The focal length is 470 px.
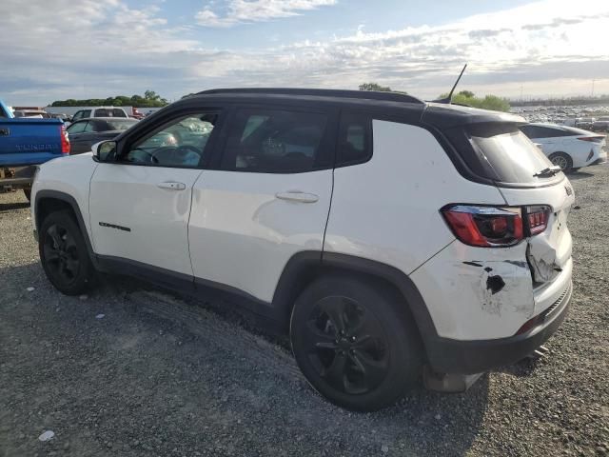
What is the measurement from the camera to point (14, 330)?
373cm

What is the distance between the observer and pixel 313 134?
2.81 metres

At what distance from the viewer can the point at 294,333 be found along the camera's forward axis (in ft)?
9.43

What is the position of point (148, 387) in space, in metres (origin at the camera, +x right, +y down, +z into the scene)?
(-0.99, 1.01, 2.99)

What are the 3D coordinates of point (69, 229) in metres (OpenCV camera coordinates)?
(-2.09, 0.01, 4.18)

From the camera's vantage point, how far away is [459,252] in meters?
2.23

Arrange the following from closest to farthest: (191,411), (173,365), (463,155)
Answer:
1. (463,155)
2. (191,411)
3. (173,365)

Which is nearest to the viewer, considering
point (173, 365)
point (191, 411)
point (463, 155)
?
point (463, 155)

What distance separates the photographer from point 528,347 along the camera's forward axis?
7.78ft

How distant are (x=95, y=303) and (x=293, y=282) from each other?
2353mm

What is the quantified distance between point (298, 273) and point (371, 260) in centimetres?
51

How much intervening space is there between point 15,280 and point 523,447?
15.6ft

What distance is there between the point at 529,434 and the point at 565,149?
43.2 ft

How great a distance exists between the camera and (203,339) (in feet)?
11.8

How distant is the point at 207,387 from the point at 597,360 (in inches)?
106

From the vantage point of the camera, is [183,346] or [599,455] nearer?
[599,455]

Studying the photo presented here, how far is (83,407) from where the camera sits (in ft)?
9.14

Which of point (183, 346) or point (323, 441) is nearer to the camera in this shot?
point (323, 441)

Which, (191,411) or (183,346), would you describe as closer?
(191,411)

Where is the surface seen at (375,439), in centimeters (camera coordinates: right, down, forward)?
(39, 115, 256)

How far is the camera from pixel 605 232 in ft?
21.7

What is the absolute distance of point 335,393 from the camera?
2.79 m

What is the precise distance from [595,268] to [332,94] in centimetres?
388
